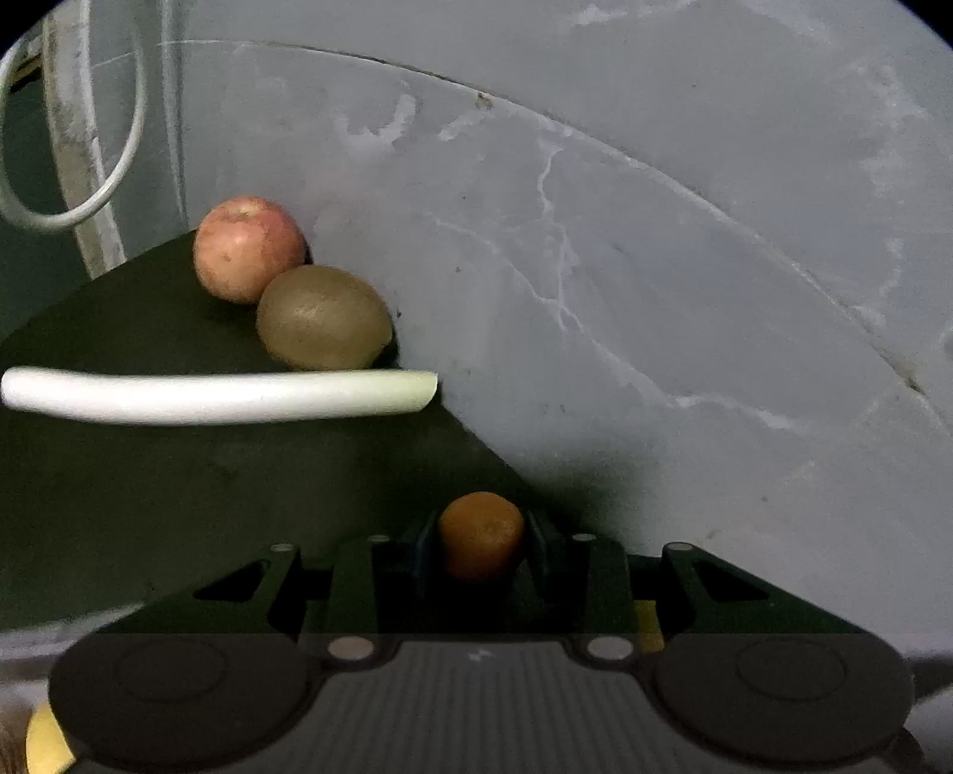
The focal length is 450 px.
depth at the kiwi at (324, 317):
17.9 centimeters.
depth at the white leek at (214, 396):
16.4 centimeters.
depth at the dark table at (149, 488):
15.3 centimeters.
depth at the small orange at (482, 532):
13.5 centimeters.
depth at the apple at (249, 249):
19.3 centimeters.
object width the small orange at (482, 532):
2.7 centimeters.
